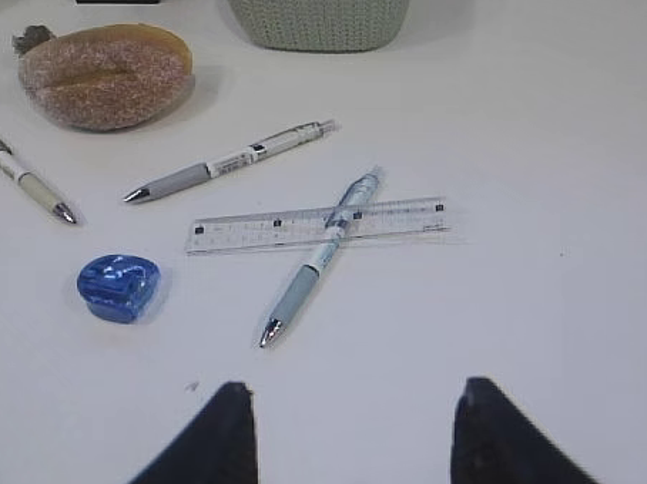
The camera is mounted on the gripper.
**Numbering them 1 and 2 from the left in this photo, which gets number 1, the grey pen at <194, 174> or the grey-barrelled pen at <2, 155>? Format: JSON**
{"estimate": "the grey-barrelled pen"}

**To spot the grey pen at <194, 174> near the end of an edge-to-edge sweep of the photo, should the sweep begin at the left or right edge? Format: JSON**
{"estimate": "right"}

